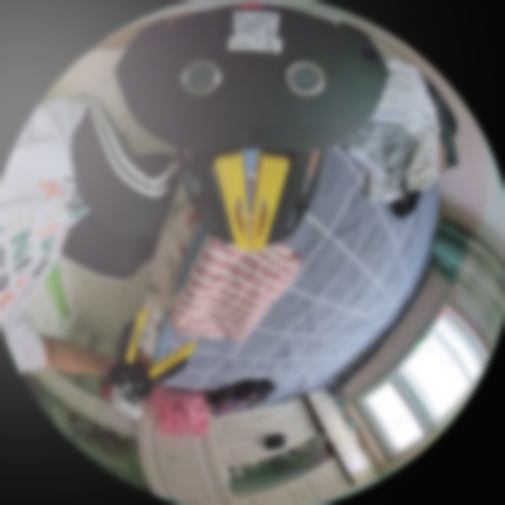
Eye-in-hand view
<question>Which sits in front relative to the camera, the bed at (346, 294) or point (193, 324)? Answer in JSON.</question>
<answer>{"result": "point (193, 324)"}</answer>
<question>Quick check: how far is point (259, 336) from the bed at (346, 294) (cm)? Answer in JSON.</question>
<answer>{"result_cm": 35.6}</answer>
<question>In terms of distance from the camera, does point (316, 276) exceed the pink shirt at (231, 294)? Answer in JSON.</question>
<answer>{"result": true}</answer>
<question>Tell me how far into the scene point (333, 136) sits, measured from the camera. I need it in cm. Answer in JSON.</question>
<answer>{"result_cm": 4.3}</answer>
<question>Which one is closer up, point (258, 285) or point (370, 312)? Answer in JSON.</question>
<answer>{"result": "point (258, 285)"}</answer>
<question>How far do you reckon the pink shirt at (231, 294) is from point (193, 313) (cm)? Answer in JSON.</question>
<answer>{"result_cm": 9.5}</answer>
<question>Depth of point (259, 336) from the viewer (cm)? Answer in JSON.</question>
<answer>{"result_cm": 44.3}</answer>
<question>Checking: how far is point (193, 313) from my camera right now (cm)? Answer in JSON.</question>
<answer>{"result_cm": 28.8}</answer>
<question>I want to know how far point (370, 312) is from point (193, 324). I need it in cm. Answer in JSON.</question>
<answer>{"result_cm": 90.2}</answer>
